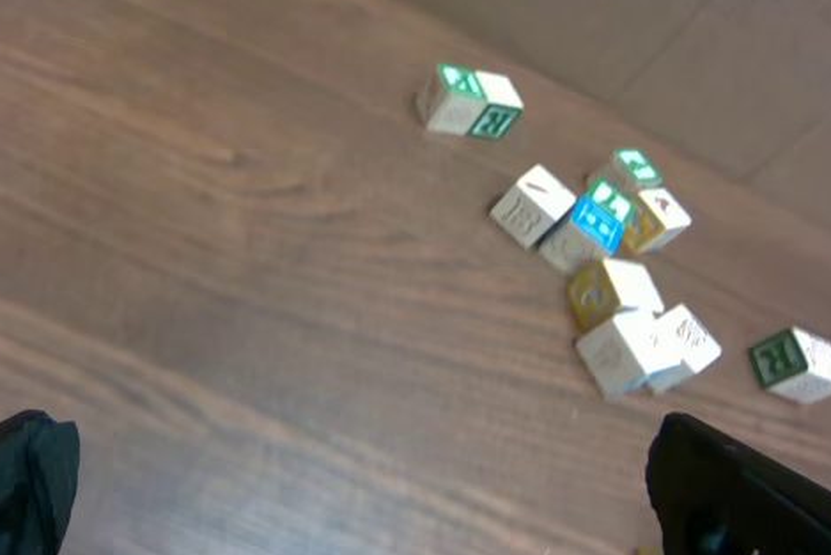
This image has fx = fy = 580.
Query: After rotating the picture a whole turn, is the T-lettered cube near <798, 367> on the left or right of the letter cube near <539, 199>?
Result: Right
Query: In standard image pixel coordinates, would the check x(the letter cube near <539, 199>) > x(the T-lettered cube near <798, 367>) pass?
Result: No
